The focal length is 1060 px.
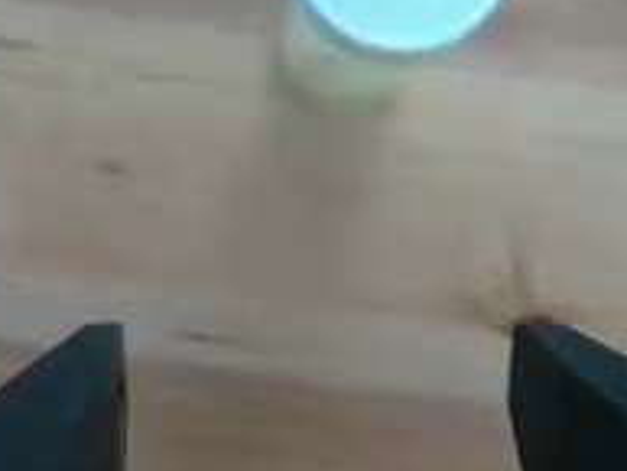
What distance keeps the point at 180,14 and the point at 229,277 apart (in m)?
0.048

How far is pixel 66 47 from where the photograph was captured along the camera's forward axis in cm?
18.4

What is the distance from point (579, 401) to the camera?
92mm

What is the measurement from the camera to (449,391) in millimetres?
191

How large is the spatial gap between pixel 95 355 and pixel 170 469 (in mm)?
94

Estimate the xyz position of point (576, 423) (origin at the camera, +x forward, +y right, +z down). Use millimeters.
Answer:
(93, 22, 16)

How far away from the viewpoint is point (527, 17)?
194 millimetres

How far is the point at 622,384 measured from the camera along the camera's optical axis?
91mm

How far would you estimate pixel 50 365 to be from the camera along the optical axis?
0.302ft

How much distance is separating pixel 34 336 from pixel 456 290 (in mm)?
75

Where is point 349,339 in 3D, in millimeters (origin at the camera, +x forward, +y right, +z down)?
(189, 6, 18)

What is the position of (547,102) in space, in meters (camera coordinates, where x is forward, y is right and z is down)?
(0.194, 0.042, -0.024)

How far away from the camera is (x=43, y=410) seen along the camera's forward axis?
0.268 ft

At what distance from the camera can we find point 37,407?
8.3cm

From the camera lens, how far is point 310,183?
189 millimetres
